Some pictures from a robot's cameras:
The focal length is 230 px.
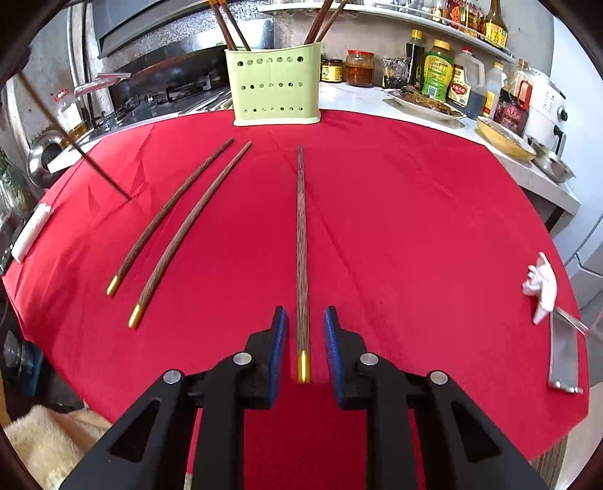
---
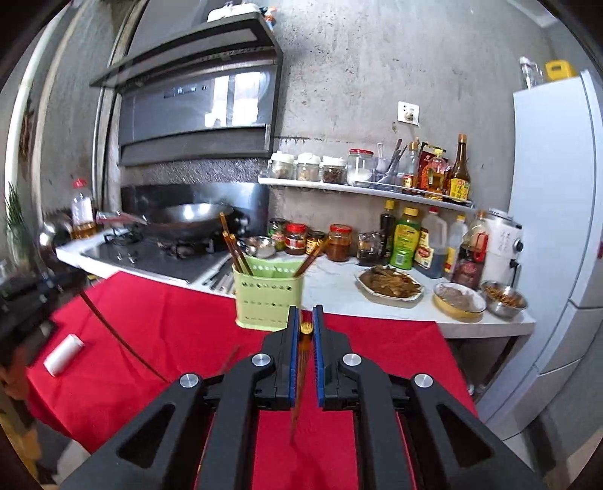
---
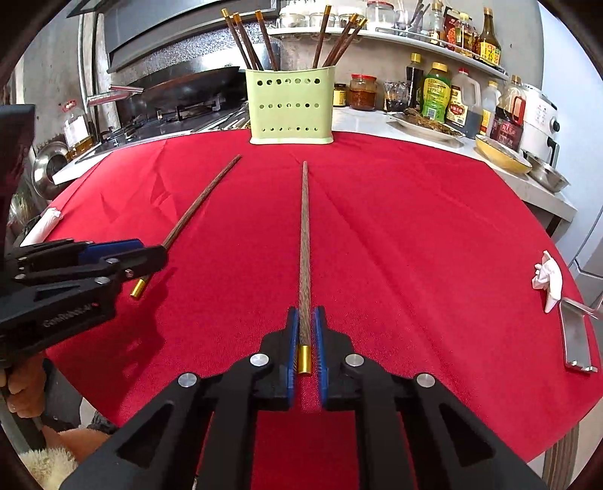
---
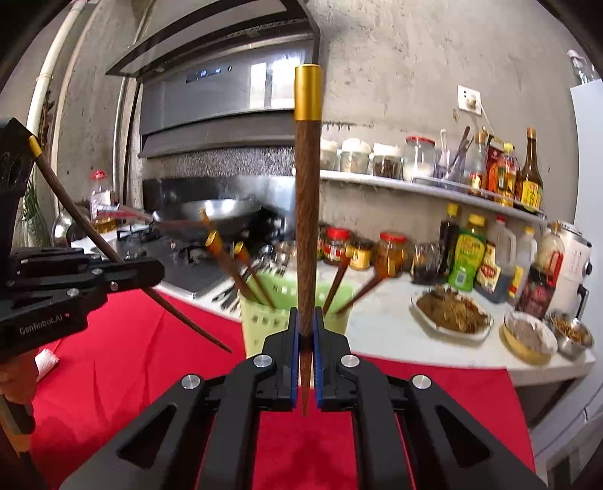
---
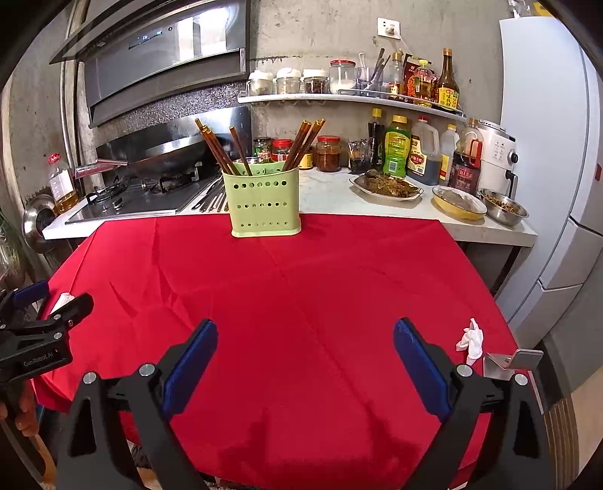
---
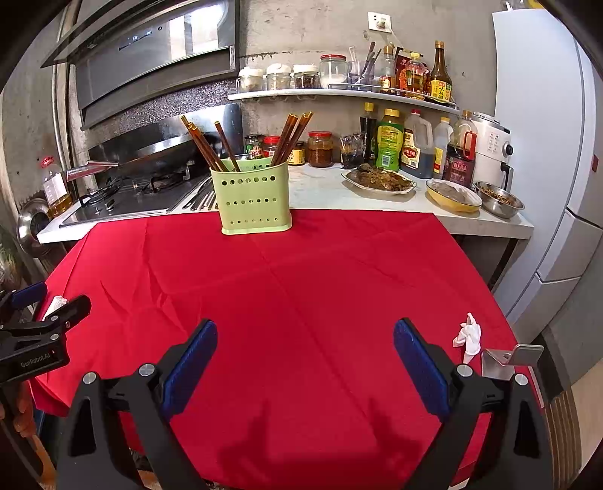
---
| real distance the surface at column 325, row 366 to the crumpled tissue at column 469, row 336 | 181 mm |
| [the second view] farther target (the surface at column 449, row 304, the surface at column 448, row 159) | the surface at column 448, row 159 |
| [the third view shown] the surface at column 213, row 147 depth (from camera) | 354 mm |
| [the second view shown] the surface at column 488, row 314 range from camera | 556 mm |
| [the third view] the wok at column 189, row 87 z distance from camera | 461 mm |
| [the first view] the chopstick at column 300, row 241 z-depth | 167 mm |
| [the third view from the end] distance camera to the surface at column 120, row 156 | 971 mm |
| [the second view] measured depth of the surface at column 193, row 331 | 437 mm |
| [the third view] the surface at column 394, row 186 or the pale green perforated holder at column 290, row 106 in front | the surface at column 394, row 186 |
